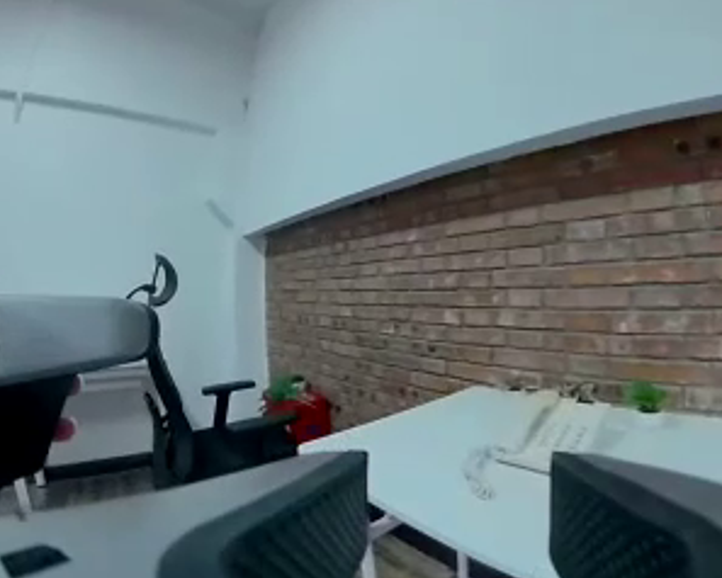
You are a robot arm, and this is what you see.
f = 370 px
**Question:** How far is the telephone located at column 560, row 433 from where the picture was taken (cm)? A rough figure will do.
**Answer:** It's 55 cm away.

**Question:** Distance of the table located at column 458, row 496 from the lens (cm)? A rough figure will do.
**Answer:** Close to 49 cm.

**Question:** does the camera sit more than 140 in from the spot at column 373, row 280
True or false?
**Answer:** False

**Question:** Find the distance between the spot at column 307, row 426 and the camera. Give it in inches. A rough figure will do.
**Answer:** Its depth is about 66 in.

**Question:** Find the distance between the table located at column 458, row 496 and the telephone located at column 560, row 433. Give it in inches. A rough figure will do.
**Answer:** They're about 9 in apart.

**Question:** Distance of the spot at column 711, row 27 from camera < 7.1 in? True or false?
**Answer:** False

